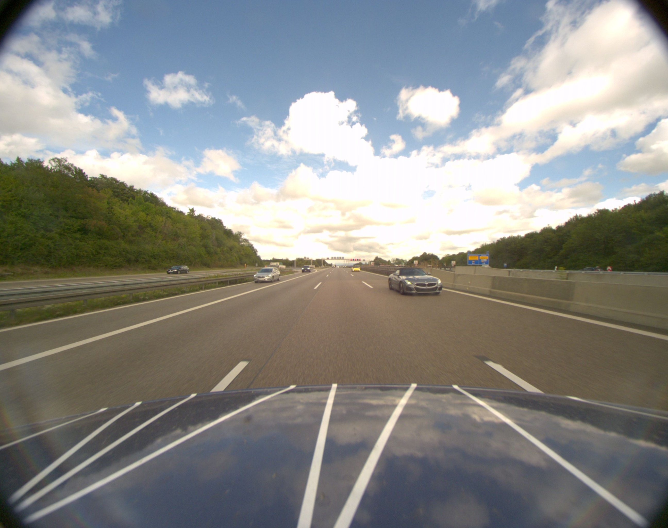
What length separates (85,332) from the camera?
6.37 meters

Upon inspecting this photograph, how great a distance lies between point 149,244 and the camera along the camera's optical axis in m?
51.2

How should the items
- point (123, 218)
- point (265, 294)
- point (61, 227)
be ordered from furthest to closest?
point (123, 218) > point (61, 227) > point (265, 294)

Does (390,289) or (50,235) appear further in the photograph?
(50,235)

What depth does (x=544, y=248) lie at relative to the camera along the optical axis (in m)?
76.9

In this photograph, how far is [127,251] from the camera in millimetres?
40259

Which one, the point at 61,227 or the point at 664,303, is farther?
the point at 61,227

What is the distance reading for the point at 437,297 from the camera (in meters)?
11.0

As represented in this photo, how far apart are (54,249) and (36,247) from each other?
1.85m

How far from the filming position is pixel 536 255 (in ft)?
255

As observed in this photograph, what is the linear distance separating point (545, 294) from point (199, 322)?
36.8 feet

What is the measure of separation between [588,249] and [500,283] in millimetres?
74409

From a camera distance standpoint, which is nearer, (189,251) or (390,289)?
(390,289)

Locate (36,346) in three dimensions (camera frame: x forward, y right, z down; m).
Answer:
(5.27, -6.71, 1.79)

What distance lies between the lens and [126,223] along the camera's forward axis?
4567 centimetres

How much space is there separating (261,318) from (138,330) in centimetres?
321

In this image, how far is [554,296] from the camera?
24.5 feet

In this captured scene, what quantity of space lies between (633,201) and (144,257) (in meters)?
117

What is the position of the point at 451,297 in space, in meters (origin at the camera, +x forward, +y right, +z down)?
(11.15, 5.51, 1.45)

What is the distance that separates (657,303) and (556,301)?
7.66 ft

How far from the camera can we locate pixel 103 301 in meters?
10.5

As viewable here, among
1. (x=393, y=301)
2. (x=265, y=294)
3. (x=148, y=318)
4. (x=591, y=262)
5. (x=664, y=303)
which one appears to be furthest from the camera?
(x=591, y=262)

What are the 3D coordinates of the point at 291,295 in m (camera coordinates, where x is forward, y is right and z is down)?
(13.18, -2.46, 1.60)
